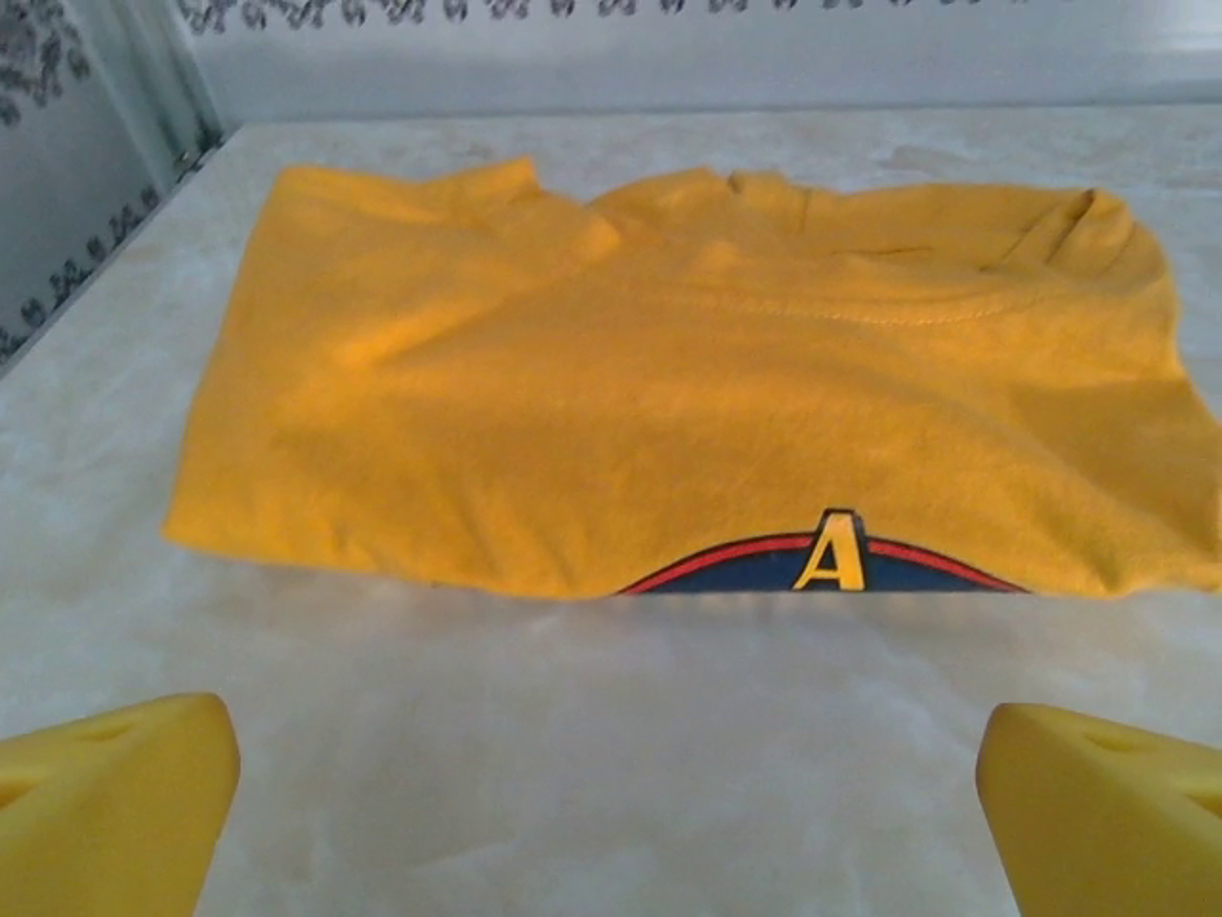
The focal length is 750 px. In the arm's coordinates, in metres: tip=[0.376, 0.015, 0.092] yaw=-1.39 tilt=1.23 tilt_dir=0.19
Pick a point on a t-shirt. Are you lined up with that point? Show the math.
T-shirt: pixel (707, 363)
Where the gripper would land if it went straight down: (617, 909)
Error right in the picture ≈ 0.026 m
Error up in the picture ≈ 0.112 m
Picture right, in the arm's axes = (cos(yaw), sin(yaw)) = (cos(-1.39), sin(-1.39)) = (0.180, -0.984)
Picture up, in the arm's axes = (-sin(yaw), cos(yaw)) = (0.984, 0.180)
Move = error right × picture right + error up × picture up = 0.026 × (0.180, -0.984) + 0.112 × (0.984, 0.180) = (0.115, -0.005) m
New position = tip + move = (0.376, 0.015) + (0.115, -0.005) = (0.491, 0.010) m
Distance to move = √(0.115² + (-0.005)²) = 0.115 m
Lined up (within 0.02 m)? 0.115 ≥ 0.02, so no
